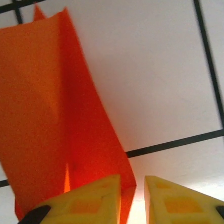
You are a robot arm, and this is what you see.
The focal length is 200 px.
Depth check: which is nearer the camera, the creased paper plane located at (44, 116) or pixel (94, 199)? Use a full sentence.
Of pixel (94, 199) and the creased paper plane located at (44, 116), the one nearer the lens is pixel (94, 199).

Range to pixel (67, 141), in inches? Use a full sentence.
In this image, the depth of pixel (67, 141) is roughly 4.7 in.

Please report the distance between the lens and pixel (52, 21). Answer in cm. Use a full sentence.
In this image, the depth of pixel (52, 21) is roughly 11.7 cm.

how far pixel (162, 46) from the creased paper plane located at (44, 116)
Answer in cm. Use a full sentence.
The straight-line distance between pixel (162, 46) and the creased paper plane located at (44, 116) is 7.8 cm.

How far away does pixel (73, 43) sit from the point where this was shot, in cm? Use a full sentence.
The camera is separated from pixel (73, 43) by 11.7 cm.

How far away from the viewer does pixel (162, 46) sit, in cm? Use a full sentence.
From the viewpoint of this photo, pixel (162, 46) is 11.0 cm away.

